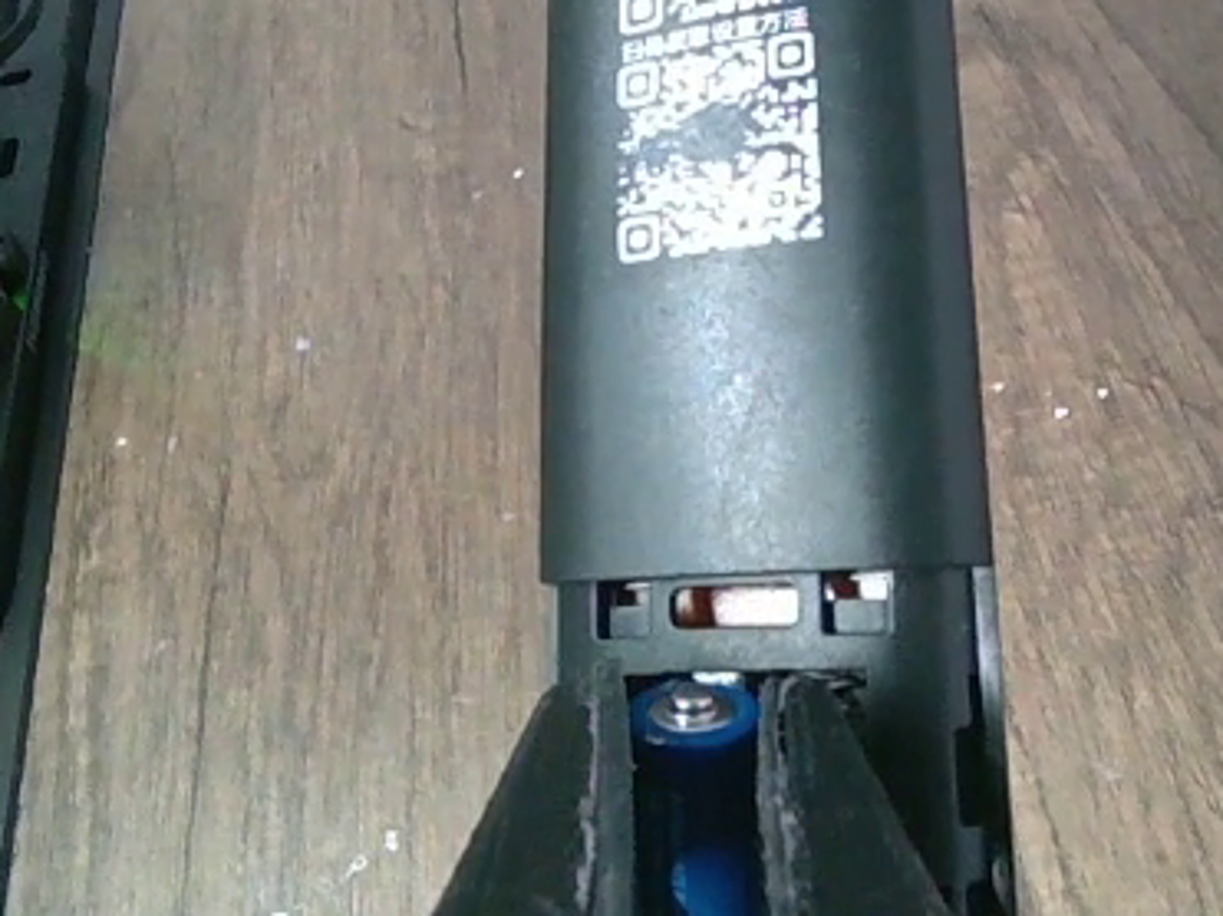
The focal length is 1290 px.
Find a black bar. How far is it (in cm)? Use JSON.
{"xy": [756, 410], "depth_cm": 10.3}
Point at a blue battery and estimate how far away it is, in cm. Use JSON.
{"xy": [697, 841], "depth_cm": 9.3}
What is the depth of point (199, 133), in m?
0.411
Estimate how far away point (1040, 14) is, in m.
0.393
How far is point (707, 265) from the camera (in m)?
0.107
